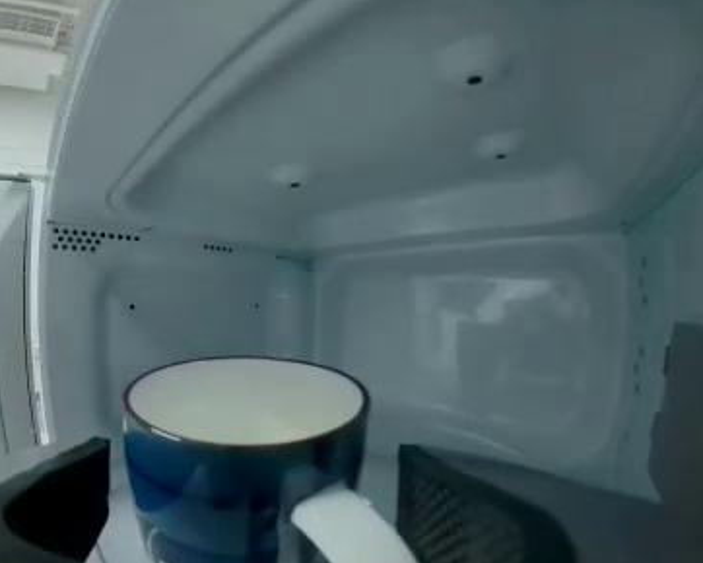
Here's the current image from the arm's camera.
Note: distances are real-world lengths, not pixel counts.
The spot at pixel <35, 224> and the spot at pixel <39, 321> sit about 6.7 centimetres from each other.
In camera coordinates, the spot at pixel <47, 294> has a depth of 11.8 centimetres.
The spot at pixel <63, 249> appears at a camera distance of 12.9 centimetres.
